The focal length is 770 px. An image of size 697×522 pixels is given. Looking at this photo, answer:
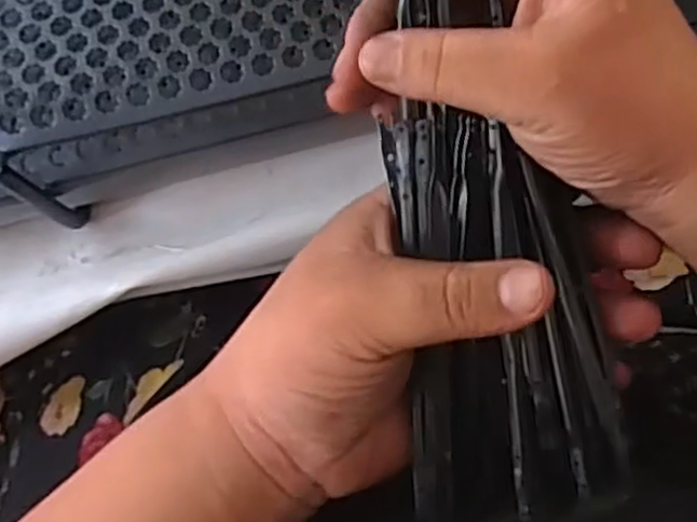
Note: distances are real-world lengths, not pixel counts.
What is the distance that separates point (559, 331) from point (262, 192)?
6.63 inches

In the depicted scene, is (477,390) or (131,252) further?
(131,252)

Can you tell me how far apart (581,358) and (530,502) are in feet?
0.170

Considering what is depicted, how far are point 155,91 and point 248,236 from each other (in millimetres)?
85

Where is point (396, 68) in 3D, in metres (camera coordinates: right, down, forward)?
(0.014, -0.056, 0.218)

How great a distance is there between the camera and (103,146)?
34.3cm

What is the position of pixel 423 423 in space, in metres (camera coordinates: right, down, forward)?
(0.026, 0.052, 0.265)

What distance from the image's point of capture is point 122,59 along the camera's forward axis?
302mm

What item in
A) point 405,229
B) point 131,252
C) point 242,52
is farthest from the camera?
point 131,252

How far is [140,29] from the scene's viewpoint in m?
0.303

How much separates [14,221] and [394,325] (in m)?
0.246

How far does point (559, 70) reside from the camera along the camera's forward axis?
0.192m

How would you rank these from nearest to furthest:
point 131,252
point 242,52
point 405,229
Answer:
point 405,229 → point 242,52 → point 131,252

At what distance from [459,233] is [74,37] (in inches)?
6.79

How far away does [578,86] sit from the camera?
19.2 cm

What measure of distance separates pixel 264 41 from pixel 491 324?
15.0cm

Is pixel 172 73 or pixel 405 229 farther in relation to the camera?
pixel 172 73

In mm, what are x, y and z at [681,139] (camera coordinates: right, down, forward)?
(91, -33, 200)

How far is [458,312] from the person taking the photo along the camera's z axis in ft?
0.702

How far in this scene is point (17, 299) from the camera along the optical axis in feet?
1.223

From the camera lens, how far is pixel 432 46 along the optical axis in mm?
211

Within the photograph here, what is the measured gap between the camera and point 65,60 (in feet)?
0.999

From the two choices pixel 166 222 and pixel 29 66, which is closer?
pixel 29 66
